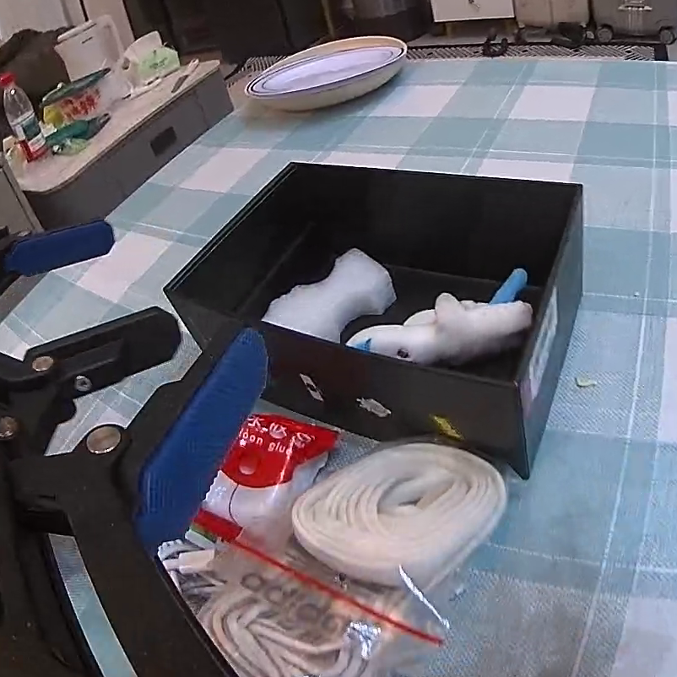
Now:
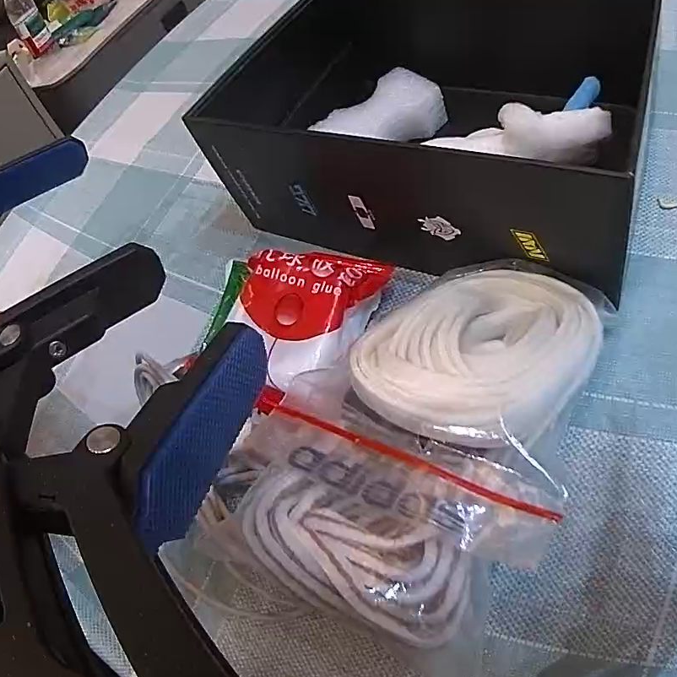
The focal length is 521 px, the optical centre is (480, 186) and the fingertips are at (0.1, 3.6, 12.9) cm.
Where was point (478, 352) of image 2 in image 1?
[394, 514]
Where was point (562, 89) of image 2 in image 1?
[498, 273]
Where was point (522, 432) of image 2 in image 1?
[422, 578]
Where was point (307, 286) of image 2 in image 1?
[264, 445]
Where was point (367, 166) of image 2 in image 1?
[315, 356]
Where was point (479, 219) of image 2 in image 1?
[406, 404]
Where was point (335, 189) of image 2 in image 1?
[289, 368]
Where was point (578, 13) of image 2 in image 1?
[507, 211]
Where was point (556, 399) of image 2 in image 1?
[456, 553]
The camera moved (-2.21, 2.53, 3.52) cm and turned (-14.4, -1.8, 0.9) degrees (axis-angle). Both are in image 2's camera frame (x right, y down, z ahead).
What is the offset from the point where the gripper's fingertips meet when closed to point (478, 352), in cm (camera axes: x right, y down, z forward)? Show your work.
Same point in image 1: (394, 514)
Lens distortion: too large to triangulate
Depth by eye ≈ 13.3 cm
Right of the camera ≈ -0.1 cm
Down from the camera ≈ 4.4 cm
Offset = (right, down, depth) − fingertips = (-0.1, 4.4, 13.3) − (0.1, 3.6, 12.9) = (-0.2, 0.8, 0.4) cm
Would the fingertips close on that exact spot? yes
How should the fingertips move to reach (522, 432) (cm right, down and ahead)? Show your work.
Same point in image 1: (422, 578)
Lens distortion: too large to triangulate
Depth by eye ≈ 11.6 cm
Right of the camera ≈ 1.0 cm
Down from the camera ≈ 6.0 cm
Offset = (right, down, depth) − fingertips = (1.0, 6.0, 11.6) − (0.1, 3.6, 12.9) = (0.9, 2.4, -1.3) cm
Would the fingertips close on that exact spot? no
